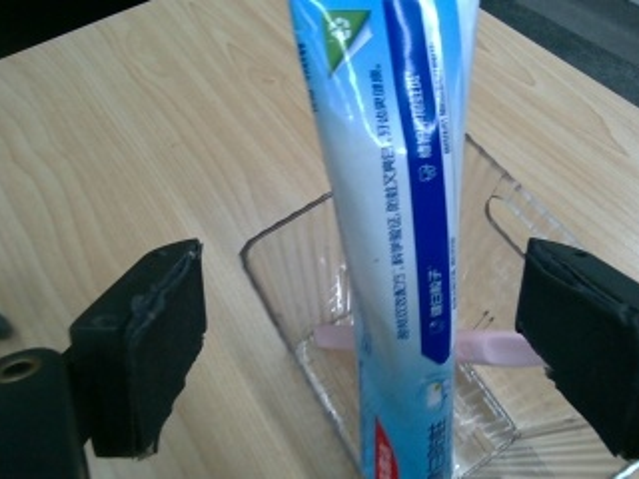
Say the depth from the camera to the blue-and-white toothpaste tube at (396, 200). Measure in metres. 0.122 metres
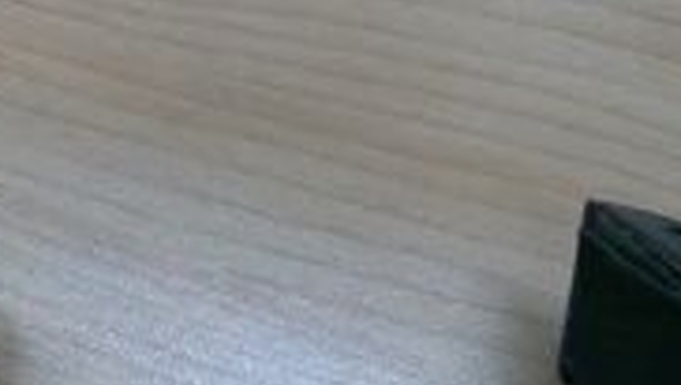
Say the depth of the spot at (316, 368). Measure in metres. 0.106 metres
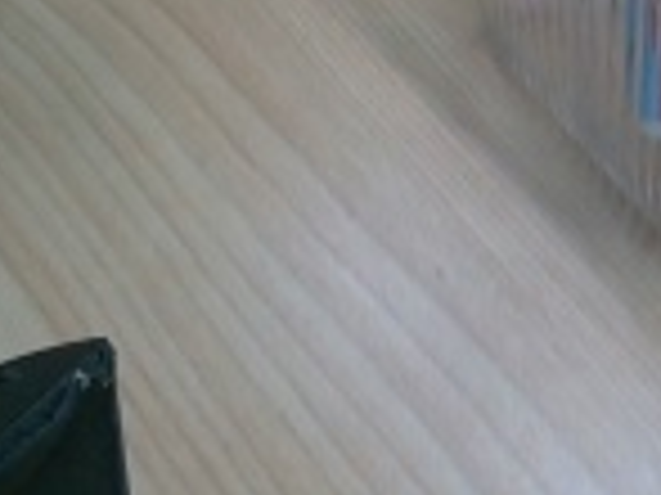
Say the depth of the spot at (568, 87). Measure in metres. 0.231 metres
